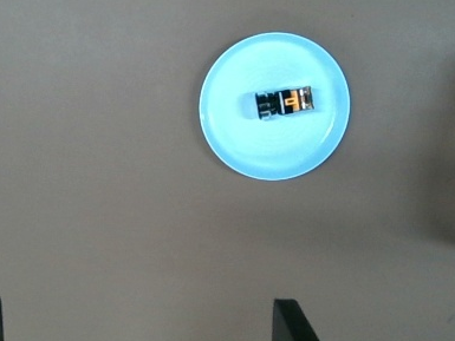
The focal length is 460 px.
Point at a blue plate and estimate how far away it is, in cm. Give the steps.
Location: (279, 146)
Edge pixels: (200, 106), (349, 106)
Apparent size = 349 − 200 = 149 px
Real size ≈ 18.5 cm
Depth = focal length × real size / apparent size = 460 × 18.5 / 149 = 57.1 cm
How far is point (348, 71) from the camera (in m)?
0.576
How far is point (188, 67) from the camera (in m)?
0.596
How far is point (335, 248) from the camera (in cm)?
61.0
